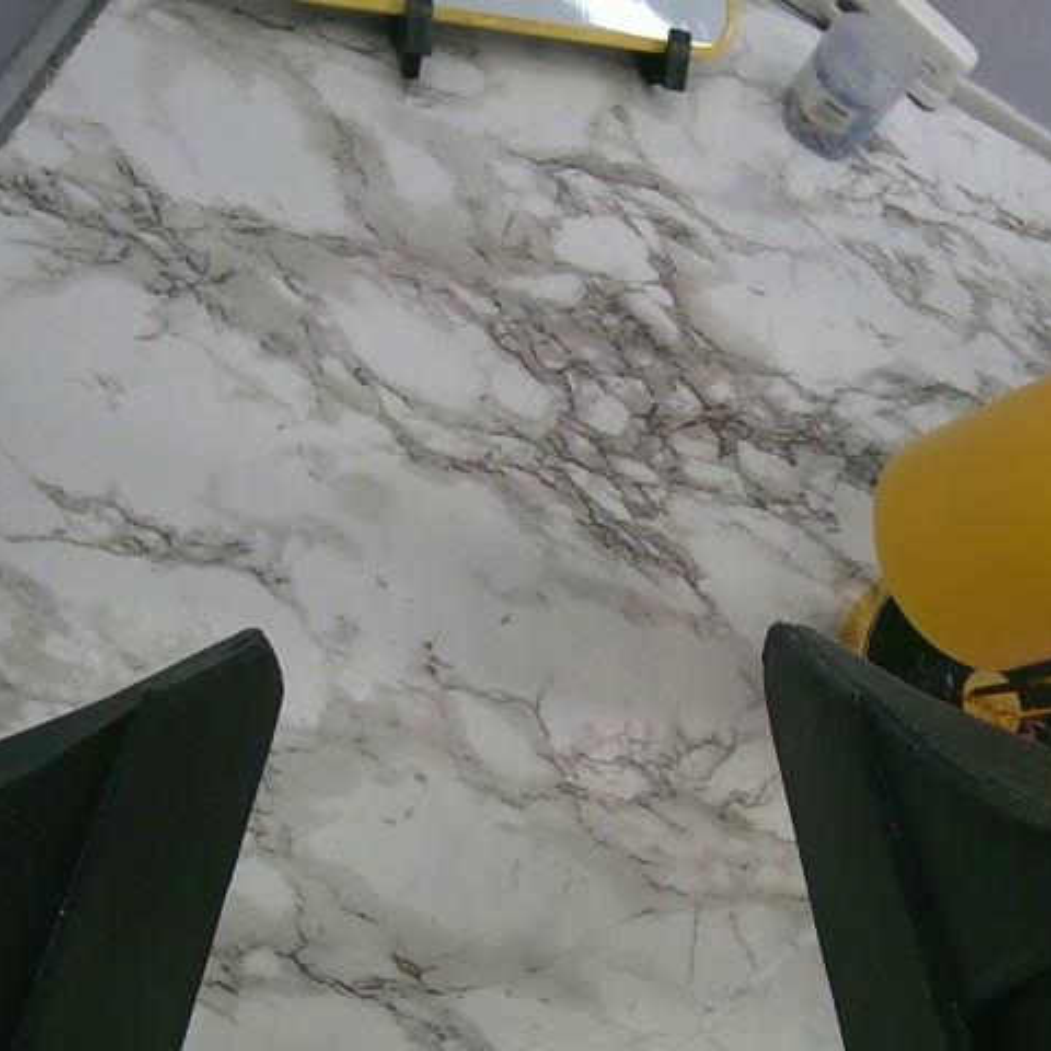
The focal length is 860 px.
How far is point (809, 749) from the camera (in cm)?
12.6
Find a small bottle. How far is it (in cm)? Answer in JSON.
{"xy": [863, 66], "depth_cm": 47.9}
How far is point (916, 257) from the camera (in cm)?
52.9
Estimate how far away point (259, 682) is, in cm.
13.8
